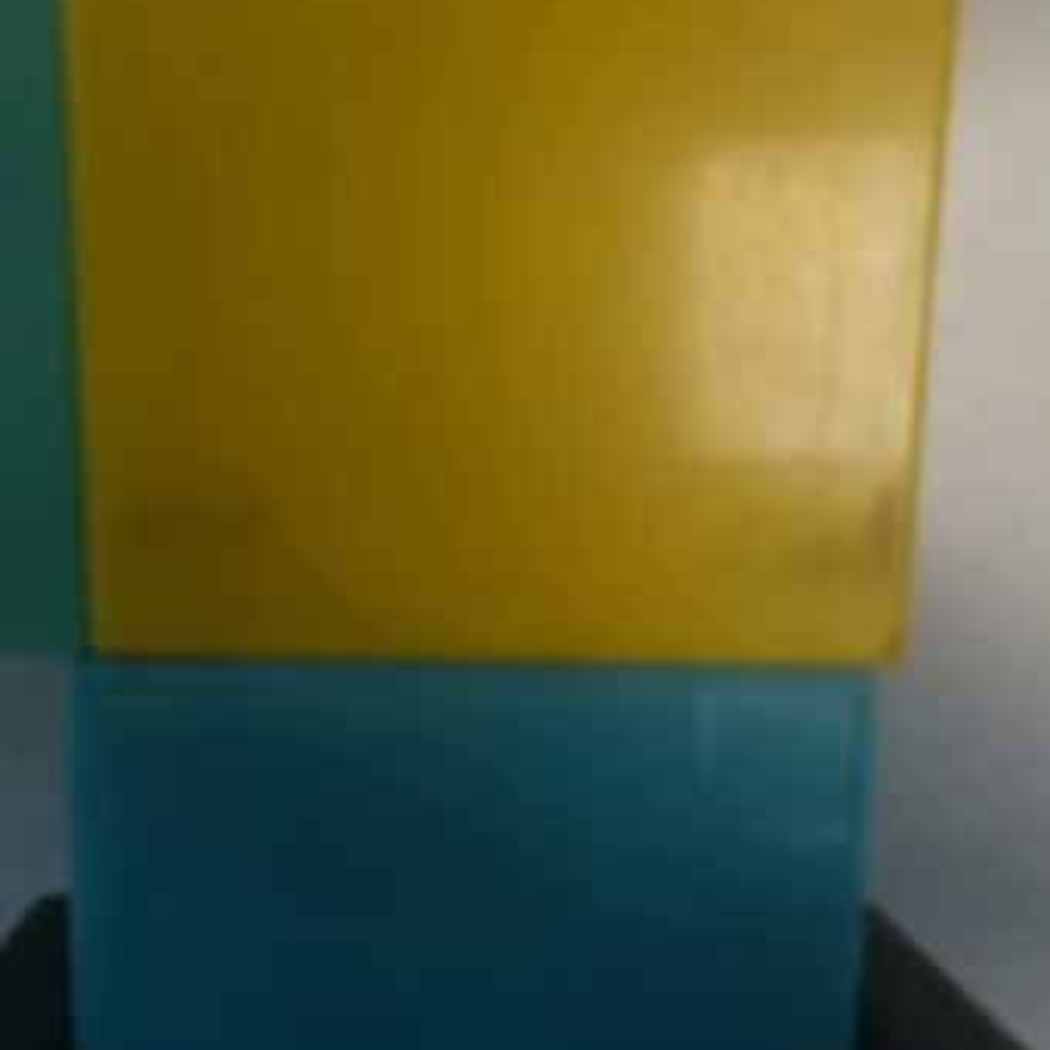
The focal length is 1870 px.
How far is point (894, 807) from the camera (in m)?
0.139
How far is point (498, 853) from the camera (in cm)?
9.2
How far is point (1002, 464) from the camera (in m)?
0.133
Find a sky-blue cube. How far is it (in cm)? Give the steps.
Position in the image: (474, 961)
Edges: (72, 949), (860, 949)
Size in the image = 860 − 72 = 788 px
True size ≈ 3.9 cm
Depth = focal length × true size ÷ size in the image = 1870 × 3.9 ÷ 788 = 9.3 cm
